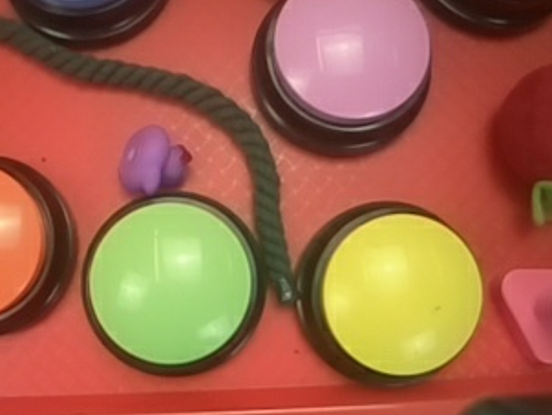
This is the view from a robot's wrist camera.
Say which is more distant from the camera: the spot at [499, 42] or the spot at [68, 403].
A: the spot at [68, 403] B: the spot at [499, 42]

B

What's the z-distance of the spot at [44, 99] from the camera?
A: 20 inches B: 12 inches

B

closest to cam between the spot at [406, 148] and the spot at [37, 297]?
A: the spot at [406, 148] B: the spot at [37, 297]

B

What is the direct line distance between the spot at [68, 403] and the spot at [92, 70]?
A: 4 inches B: 6 inches

B

What's the z-distance of the spot at [428, 161] from the camera?
A: 12 inches B: 8 inches C: 19 inches D: 30 inches

A

Along the viewing direction, how far away is the spot at [92, 70]?
A: 7 inches B: 12 inches

B

How far would I have to move to get from the spot at [37, 297] to the spot at [406, 148] in a straight line?
A: 8 inches B: 4 inches C: 2 inches

A

